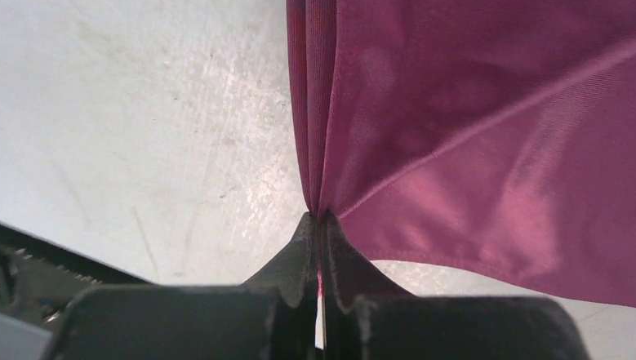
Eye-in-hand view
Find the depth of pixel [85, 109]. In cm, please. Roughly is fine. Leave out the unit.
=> 17
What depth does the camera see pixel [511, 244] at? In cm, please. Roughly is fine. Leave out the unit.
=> 17
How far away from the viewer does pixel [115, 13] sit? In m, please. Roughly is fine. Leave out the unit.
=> 0.14
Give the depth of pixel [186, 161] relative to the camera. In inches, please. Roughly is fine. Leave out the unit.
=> 7
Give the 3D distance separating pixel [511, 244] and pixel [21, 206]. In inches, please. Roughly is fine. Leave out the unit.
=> 12
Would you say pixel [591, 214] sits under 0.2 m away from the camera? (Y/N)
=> Y
